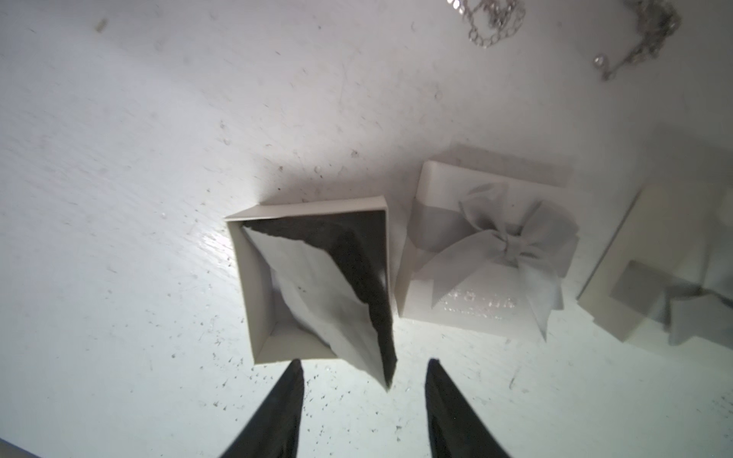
Which horizontal direction, as seen in the wrist camera image, should the bow near <538, 250> be moved so it's aligned with the gripper? Answer: Left
Toward which side of the photo does the box near <281, 341> have to be moved to sit in line with the gripper? Answer: Right
with the box near <281, 341> as reference, is the bow near <538, 250> up or down in the image Answer: Up
Moving forward 2 in, would the gripper's fingertips stop short of the box near <281, 341>? Answer: No
Would a 2 in forward shift leave the gripper's fingertips short of the bow near <538, 250>? Answer: No
